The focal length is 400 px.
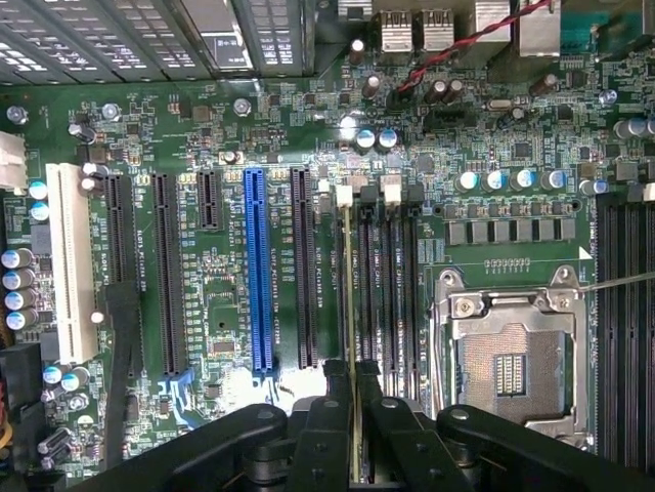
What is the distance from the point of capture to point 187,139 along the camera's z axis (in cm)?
18.3

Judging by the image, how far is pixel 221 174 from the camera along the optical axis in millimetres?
184

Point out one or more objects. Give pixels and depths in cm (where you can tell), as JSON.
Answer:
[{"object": "green motherboard", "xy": [221, 297], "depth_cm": 18.6}, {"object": "metal processor socket", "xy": [511, 358], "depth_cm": 19.0}, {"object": "ram", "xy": [349, 286]}]

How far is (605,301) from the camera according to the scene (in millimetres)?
191

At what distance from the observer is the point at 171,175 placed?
0.183 meters

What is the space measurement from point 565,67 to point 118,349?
0.780ft

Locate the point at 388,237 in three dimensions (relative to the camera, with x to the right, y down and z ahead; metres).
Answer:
(0.029, -0.006, 0.187)

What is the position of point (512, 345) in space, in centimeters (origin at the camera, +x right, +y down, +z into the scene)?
(8.8, 4.5, 19.0)

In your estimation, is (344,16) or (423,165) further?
(423,165)

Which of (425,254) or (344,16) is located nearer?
(344,16)

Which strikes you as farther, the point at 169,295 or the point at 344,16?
the point at 169,295

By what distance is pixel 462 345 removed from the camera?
7.44 inches

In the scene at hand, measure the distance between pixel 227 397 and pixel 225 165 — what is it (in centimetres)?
10.8

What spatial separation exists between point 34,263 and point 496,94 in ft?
0.747

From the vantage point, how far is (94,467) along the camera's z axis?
0.189m

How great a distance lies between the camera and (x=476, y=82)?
18.7 cm

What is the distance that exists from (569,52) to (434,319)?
140mm

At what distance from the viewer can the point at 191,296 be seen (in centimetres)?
18.6
